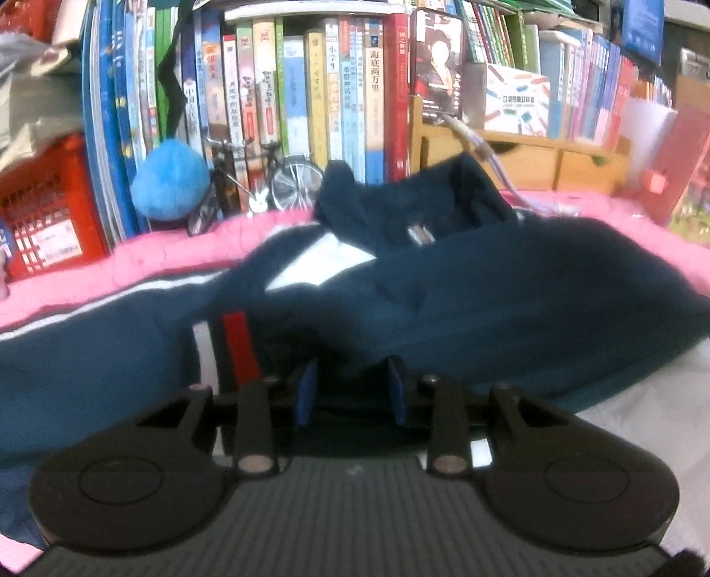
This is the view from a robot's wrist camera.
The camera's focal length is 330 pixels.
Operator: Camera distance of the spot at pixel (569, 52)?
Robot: 32.5 centimeters
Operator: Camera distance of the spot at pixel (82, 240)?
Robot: 25.4 centimeters
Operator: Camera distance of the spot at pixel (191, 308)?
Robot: 17.7 centimeters
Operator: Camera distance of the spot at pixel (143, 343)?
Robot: 15.2 centimeters
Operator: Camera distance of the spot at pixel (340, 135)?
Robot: 35.5 centimeters
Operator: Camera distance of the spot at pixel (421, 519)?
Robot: 4.3 centimeters
